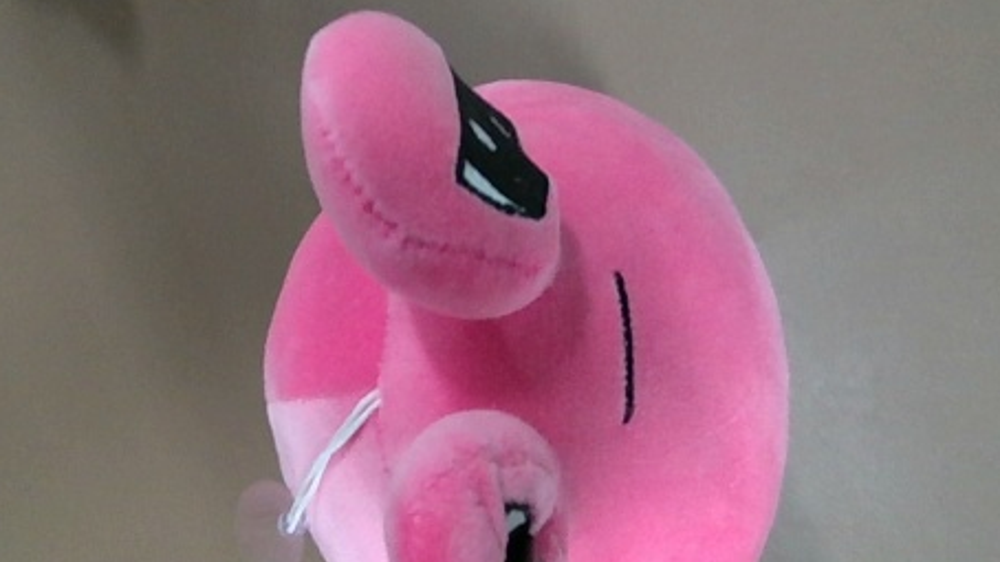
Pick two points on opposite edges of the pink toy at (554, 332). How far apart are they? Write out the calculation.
Real size: about 12.4 cm
Endpoints: (283, 460), (750, 240)
Size in pixels = sqrt((750 - 283)^2 + (460 - 240)^2) = 516 px
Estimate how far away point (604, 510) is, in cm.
16.9
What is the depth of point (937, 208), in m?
0.447
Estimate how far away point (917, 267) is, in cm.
44.8
